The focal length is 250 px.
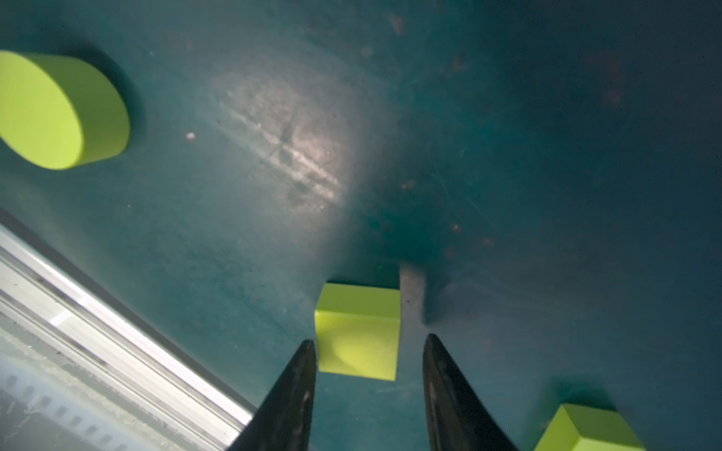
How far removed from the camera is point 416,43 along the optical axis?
0.066m

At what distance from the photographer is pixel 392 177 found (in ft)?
0.266

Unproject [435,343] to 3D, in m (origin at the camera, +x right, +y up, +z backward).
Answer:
(0.025, -0.043, -0.087)

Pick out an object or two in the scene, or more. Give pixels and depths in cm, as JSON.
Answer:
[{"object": "green cube", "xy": [357, 312], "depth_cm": 8.7}]

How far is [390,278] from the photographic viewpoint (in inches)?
3.78

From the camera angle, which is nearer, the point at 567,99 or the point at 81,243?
the point at 567,99

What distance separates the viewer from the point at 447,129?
0.074 metres

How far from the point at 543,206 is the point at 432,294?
0.152ft

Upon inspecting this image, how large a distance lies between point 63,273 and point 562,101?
8.12 inches

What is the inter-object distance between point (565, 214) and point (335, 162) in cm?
7.4

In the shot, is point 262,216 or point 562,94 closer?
point 562,94

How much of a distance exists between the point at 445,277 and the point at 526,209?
34 mm

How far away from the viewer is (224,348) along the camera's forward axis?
125 mm

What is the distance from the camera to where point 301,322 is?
0.110 meters

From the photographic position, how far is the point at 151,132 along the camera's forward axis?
0.279ft

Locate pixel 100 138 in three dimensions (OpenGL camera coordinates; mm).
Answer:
(-81, 20, -78)

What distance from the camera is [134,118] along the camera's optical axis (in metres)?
0.084

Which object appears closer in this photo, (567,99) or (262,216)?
(567,99)
